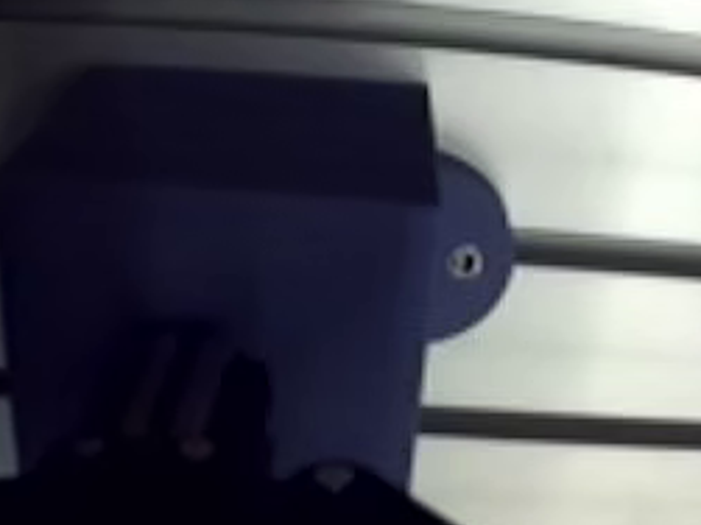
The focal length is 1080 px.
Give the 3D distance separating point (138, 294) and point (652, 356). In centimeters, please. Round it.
Around 14 centimeters.
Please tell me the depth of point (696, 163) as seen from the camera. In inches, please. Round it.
Around 9 inches.
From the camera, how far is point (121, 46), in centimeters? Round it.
Around 23 centimeters.
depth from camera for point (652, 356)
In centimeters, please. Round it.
Around 26 centimeters.
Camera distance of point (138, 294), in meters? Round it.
Around 0.18 meters.
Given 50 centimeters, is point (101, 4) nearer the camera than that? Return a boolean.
True
